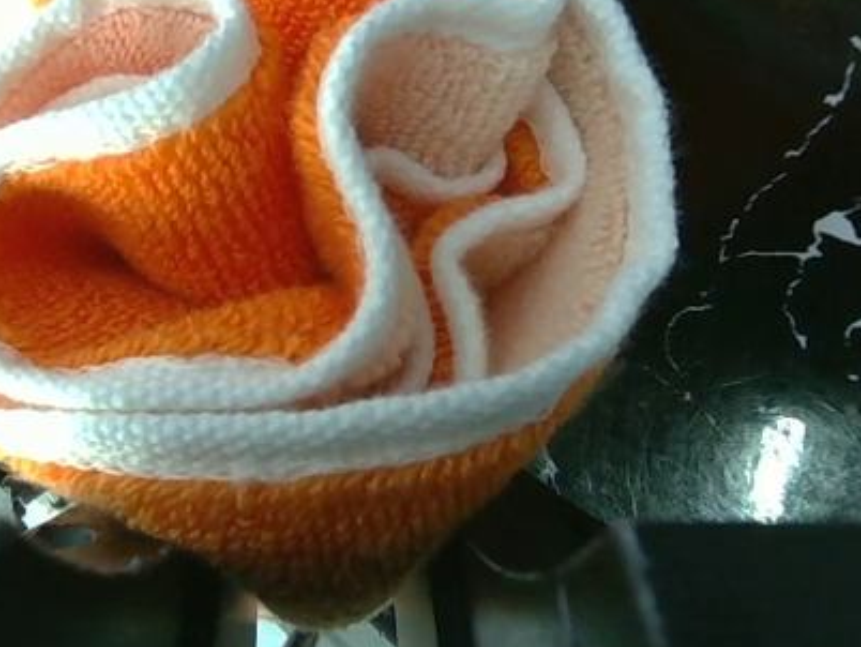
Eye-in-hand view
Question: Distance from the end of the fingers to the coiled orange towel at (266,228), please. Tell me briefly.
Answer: Around 0.076 m to the coiled orange towel at (266,228).

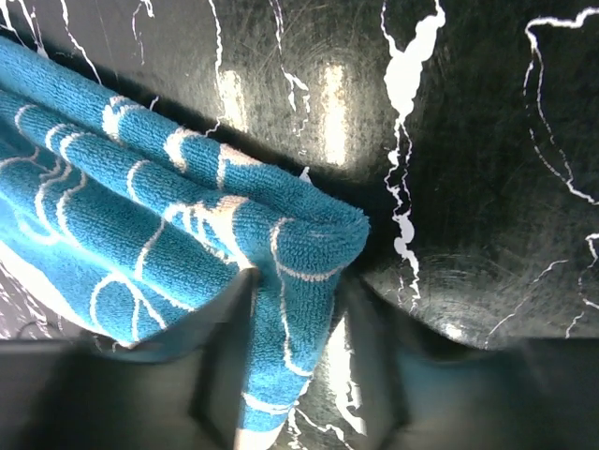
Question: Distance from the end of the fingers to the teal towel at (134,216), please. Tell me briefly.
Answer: Around 0.076 m to the teal towel at (134,216).

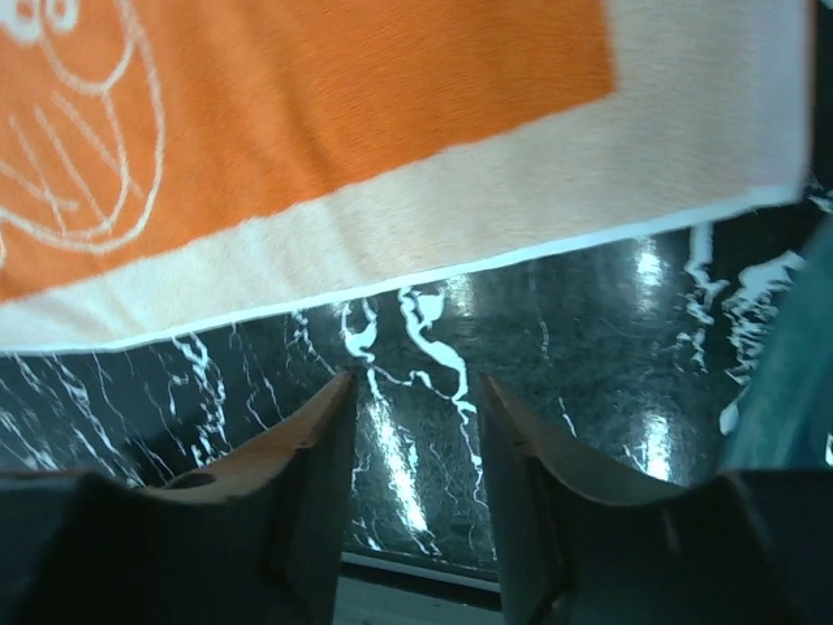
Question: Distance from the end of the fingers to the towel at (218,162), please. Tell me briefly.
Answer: Around 0.152 m to the towel at (218,162).

